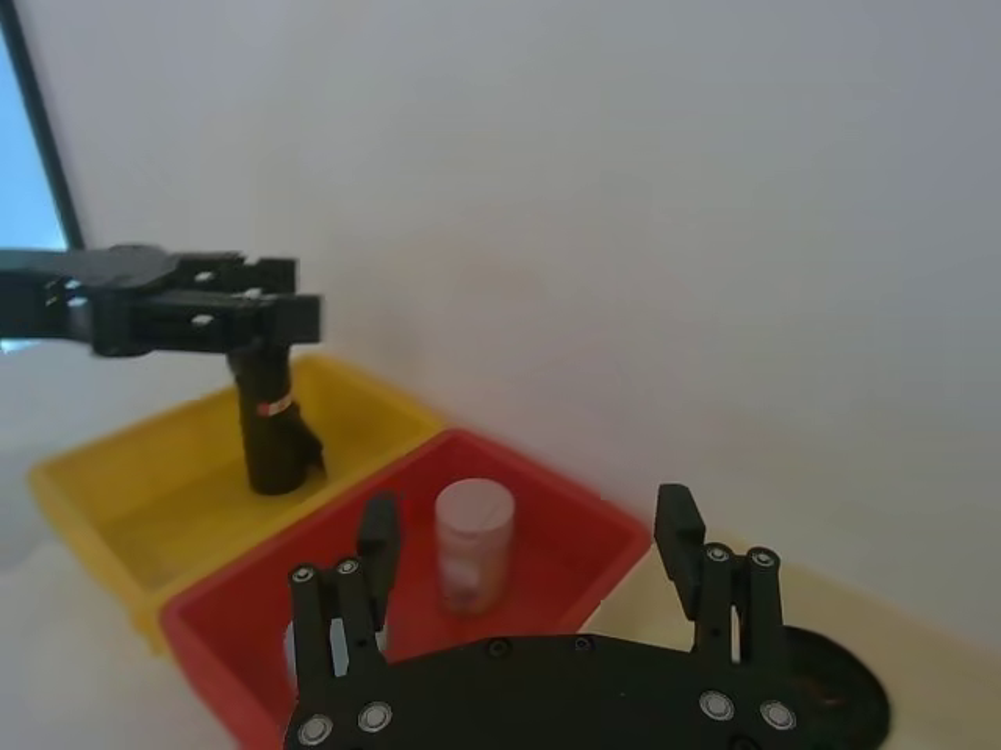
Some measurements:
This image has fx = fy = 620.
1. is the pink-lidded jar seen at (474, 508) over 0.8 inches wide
yes
